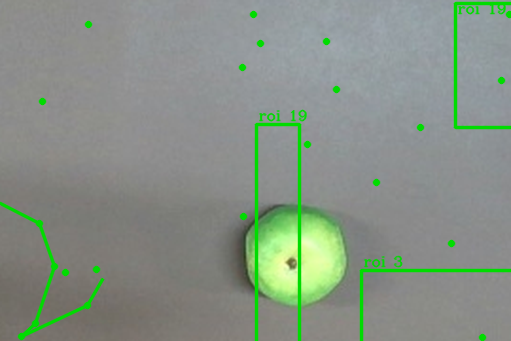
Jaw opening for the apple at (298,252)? I'd put it at 7.7 cm.
